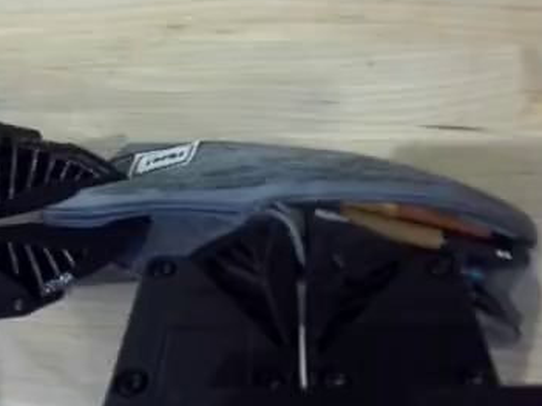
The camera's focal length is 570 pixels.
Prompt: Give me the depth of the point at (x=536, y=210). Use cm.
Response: 28.6 centimetres.

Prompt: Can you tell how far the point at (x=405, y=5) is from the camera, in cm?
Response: 30.7 centimetres.

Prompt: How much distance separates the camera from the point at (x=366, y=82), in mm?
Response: 312 millimetres.

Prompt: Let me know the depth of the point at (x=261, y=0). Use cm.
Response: 32.9 centimetres.

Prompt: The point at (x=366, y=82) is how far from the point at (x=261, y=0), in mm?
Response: 80 millimetres.

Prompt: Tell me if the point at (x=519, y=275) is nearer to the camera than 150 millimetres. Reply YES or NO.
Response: NO.

